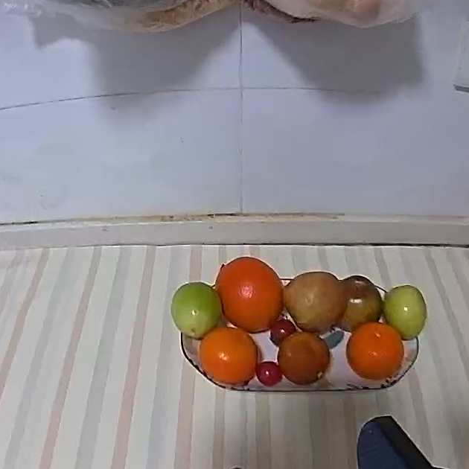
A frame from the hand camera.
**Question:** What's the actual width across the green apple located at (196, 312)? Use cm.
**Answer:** 5.6

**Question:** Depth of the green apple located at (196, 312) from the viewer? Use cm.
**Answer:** 48.0

